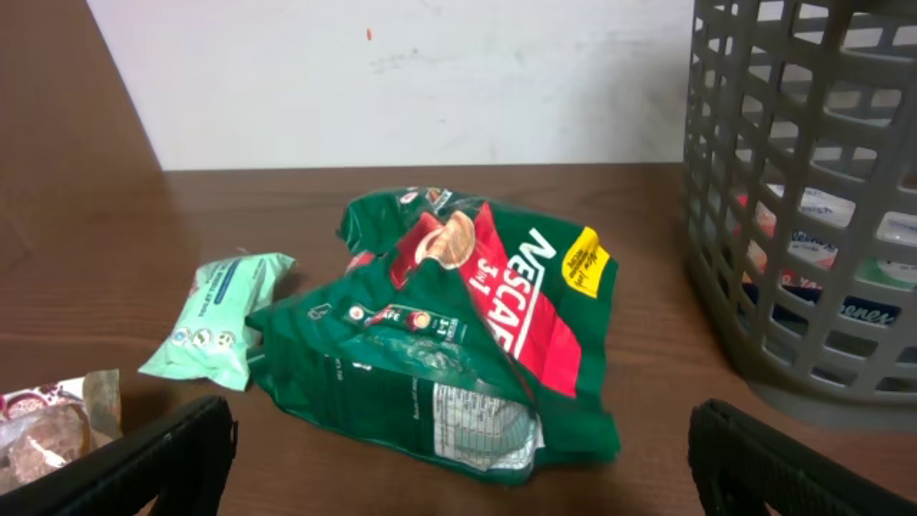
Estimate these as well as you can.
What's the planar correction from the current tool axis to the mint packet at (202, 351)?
In the gripper's own frame, pointing the fingers straight at the mint packet at (202, 351) calls for a shift of 18 cm to the left and 13 cm down.
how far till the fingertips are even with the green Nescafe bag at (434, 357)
Roughly 12 cm ahead of the tips.
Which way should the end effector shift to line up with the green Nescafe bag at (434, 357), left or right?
Left!
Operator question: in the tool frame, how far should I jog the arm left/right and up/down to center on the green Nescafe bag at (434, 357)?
You'd move 1 cm to the left and 7 cm down.
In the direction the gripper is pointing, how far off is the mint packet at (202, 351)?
I'd say 19 cm.
